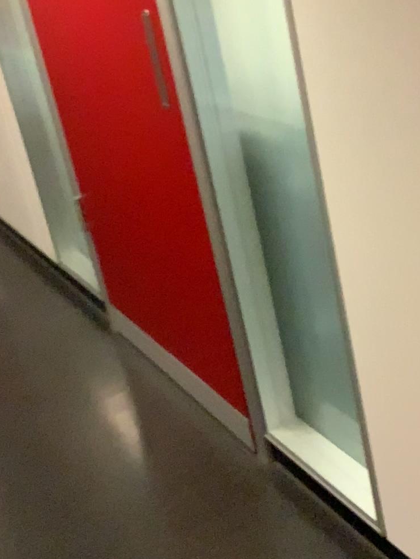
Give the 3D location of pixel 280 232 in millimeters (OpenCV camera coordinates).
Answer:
(155, -105, 1990)

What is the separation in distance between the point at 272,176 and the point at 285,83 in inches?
10.4

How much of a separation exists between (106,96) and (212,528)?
3.56 ft

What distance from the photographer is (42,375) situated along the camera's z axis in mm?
2966

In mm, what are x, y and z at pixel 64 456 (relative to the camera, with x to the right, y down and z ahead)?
(-387, 467, 2539)

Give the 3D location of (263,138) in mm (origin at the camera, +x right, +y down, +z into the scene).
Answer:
(112, -294, 1879)

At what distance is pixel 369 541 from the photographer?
1.97 metres

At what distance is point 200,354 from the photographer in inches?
96.8

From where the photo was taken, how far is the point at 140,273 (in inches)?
103

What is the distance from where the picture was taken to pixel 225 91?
1.93 m

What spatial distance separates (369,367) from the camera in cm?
165

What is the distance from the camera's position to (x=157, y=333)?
2.71 m

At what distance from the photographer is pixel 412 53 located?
1204mm

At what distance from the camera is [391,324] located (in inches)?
60.3
